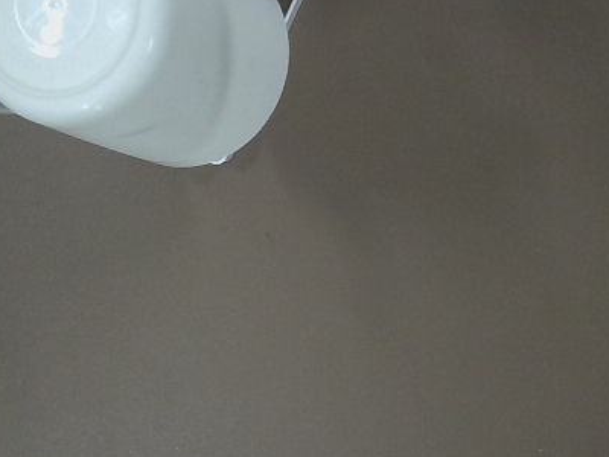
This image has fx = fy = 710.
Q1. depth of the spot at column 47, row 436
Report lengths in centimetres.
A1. 36.6 centimetres.

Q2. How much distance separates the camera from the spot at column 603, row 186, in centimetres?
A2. 31.5 centimetres.

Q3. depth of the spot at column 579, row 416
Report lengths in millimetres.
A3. 333 millimetres.

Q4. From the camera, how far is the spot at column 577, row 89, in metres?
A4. 0.309 metres.

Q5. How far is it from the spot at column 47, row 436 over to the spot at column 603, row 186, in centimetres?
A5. 29.7 centimetres.

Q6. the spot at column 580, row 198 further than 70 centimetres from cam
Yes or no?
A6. No.

